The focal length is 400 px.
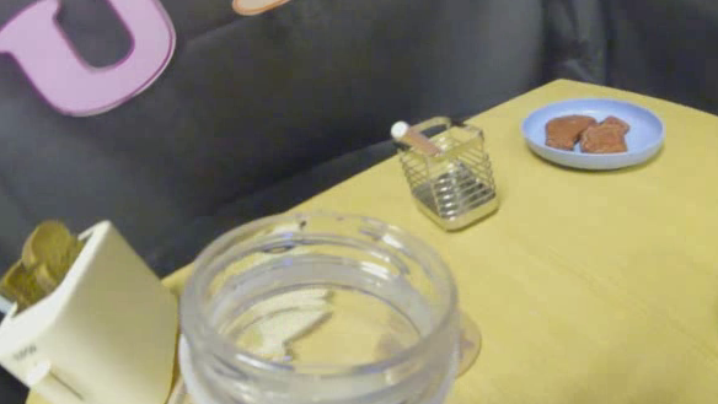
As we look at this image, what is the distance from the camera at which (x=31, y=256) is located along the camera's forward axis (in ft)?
0.886

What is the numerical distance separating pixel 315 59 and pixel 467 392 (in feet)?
1.994

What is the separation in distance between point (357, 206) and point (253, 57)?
1.112 ft

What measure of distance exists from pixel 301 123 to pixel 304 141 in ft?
0.124

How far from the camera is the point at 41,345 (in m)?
0.209

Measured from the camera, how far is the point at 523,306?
11.57 inches

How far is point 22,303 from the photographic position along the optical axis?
25.6 cm

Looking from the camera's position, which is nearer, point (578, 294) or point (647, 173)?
point (578, 294)

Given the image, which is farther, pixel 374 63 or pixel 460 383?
pixel 374 63

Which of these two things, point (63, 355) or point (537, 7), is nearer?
point (63, 355)

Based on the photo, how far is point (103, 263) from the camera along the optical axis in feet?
1.015

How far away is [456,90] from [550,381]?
652mm

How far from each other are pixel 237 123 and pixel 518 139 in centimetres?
44.4

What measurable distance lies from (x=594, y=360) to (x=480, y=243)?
0.180 metres

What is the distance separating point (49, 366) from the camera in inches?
8.39

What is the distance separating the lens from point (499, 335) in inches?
10.81

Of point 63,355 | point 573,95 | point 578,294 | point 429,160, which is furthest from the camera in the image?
point 573,95

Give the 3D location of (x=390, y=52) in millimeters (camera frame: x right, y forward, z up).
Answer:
(60, 683, 312)

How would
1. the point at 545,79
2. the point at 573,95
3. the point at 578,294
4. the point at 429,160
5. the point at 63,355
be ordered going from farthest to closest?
1. the point at 545,79
2. the point at 573,95
3. the point at 429,160
4. the point at 578,294
5. the point at 63,355

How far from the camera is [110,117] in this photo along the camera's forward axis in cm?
55.7

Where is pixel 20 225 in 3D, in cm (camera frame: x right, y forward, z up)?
(-58.3, 52.0, -1.8)

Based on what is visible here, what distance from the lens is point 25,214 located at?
523 millimetres

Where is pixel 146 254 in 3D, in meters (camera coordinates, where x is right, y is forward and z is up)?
(-0.388, 0.661, -0.101)
